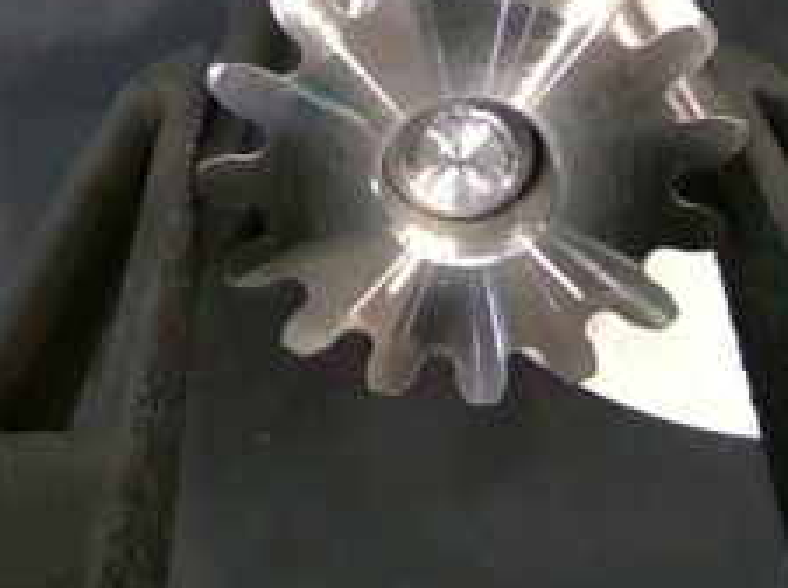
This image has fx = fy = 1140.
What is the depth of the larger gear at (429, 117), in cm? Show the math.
Actual size ~ 4.0 cm
Edges: (285, 30), (651, 251)
Apparent size = sqrt((651 - 285)**2 + (251 - 30)**2) = 428 px
Depth = focal length * actual size / apparent size = 1140 * 4.0 / 428 = 10.7 cm
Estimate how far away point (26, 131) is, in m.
0.153
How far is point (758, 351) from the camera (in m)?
0.100
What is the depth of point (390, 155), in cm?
10.7
